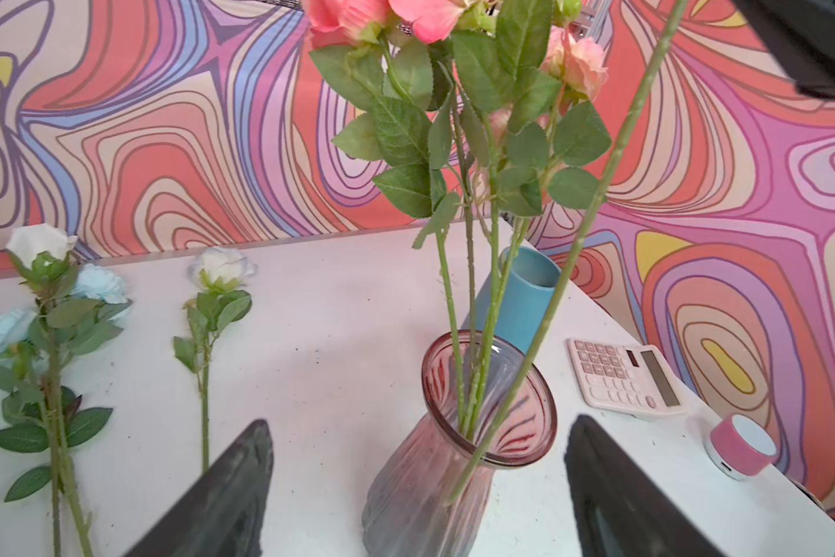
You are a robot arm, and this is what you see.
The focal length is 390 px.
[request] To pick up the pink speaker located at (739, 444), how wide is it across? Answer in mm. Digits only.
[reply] 78
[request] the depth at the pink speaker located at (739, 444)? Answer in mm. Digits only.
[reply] 524
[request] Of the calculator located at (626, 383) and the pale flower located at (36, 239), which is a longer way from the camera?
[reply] calculator
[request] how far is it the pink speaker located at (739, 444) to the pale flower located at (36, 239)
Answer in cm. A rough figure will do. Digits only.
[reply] 89
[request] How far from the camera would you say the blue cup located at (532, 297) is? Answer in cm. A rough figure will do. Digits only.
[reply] 39
